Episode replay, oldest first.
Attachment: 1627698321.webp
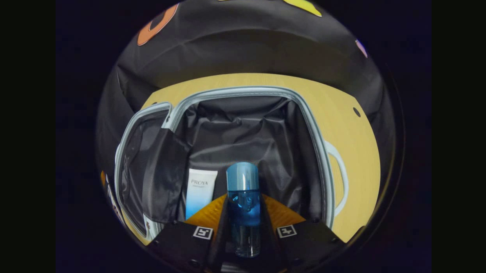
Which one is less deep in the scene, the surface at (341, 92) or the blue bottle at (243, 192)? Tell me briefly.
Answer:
The closer one is the blue bottle at (243, 192).
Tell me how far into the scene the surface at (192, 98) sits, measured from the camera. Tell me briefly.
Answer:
Its depth is about 0.257 m.
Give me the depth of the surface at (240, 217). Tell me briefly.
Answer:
It's 0.102 m away.
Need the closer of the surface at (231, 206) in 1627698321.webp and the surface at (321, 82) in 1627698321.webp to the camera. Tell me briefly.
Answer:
The nearer one is the surface at (231, 206) in 1627698321.webp.
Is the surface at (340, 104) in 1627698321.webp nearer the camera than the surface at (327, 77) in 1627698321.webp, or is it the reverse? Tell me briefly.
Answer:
The surface at (340, 104) in 1627698321.webp is nearer the lens.
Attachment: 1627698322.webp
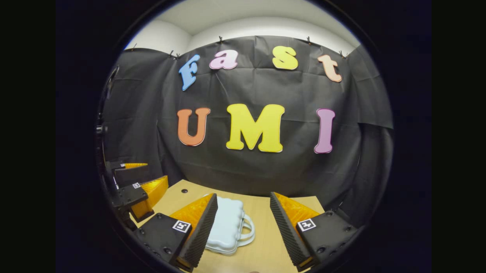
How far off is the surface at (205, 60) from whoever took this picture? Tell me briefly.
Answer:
Depth: 0.911 m.
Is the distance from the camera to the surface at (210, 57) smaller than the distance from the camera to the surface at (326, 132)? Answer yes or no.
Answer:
No
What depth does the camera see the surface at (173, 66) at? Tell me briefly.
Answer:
Its depth is about 1.032 m.
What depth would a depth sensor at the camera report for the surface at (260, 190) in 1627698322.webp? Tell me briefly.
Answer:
Estimated at 0.867 m.
